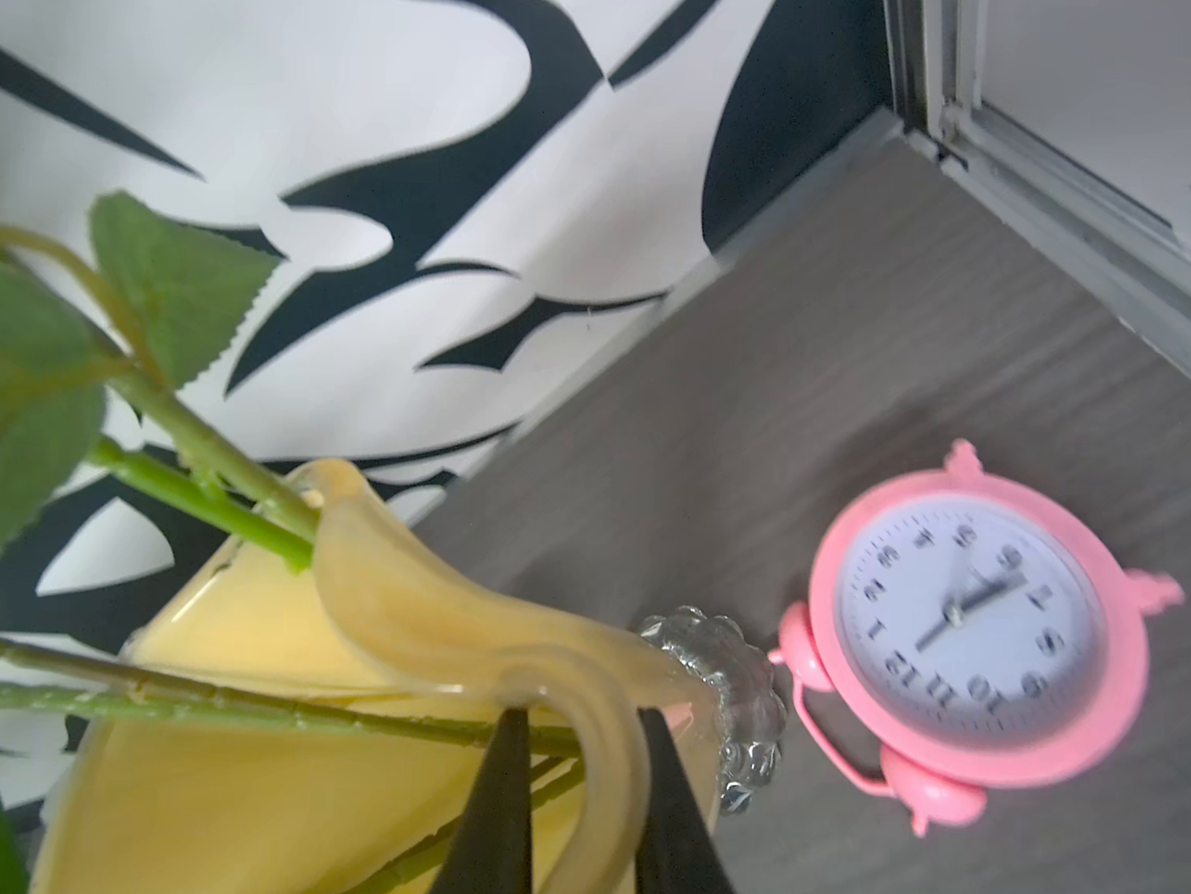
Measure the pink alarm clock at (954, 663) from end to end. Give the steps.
Actual size: about 13.3 cm
Endpoints: (869, 792), (1060, 506)
Size in the image = sqrt((1060 - 869)^2 + (792 - 506)^2) = 344 px
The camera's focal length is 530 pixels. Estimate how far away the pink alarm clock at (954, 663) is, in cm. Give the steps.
Distance from the camera = focal length * actual size / size in the image = 530 * 13.3 / 344 = 20.5 cm
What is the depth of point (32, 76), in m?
0.189
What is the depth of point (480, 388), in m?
0.384
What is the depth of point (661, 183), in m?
0.321
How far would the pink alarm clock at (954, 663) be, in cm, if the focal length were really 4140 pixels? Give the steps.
Distance from the camera = focal length * actual size / size in the image = 4140 * 13.3 / 344 = 160.1 cm
